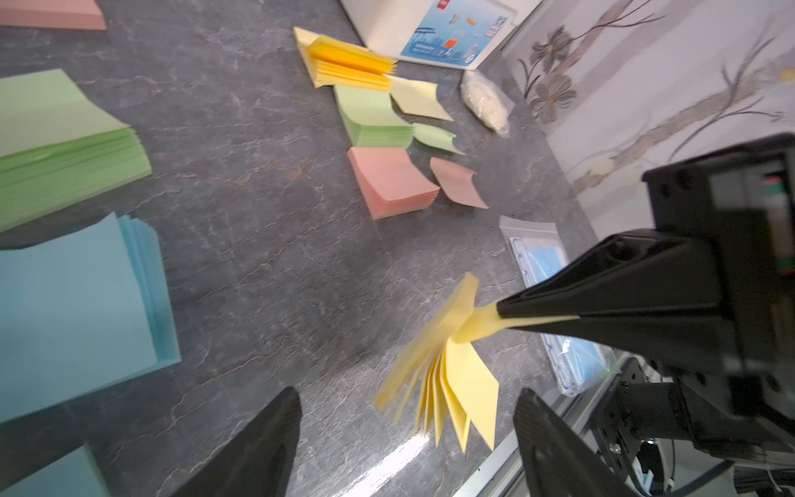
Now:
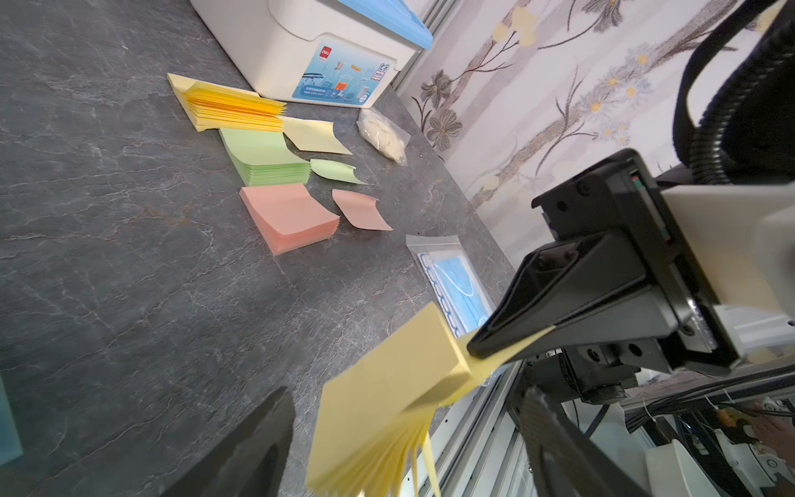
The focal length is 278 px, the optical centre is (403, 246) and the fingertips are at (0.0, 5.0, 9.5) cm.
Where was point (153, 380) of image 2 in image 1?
[271, 320]
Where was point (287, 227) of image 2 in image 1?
[389, 193]
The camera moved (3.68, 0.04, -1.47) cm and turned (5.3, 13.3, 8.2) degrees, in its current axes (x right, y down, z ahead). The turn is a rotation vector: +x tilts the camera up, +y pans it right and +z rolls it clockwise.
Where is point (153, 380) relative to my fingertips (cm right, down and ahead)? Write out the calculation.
In image 1: (271, 320)
Lens distortion: small
Without the rotation = (271, 320) rotated by (-5.3, -13.3, -8.2) degrees = (191, 389)
Parallax in x = 191 - 153 = 38 px
Pixels from centre = 191 - 403 = -212 px
Depth = (focal length * move right - pixels from centre * move ahead) / parallax = (278 * 3.68 - (-212) * (-1.47)) / 38 = (1023.04 - 311.64) / 38 = 711.4 / 38 = 18.7 cm
Right of the camera: about -17.0 cm
Down from the camera: about 8.4 cm
Offset = (right, down, depth) - fingertips = (-17.0, 8.4, 18.7) - (0.0, 5.0, 9.5) = (-17.0, 3.4, 9.2) cm
Is that point where the fingertips would close? no
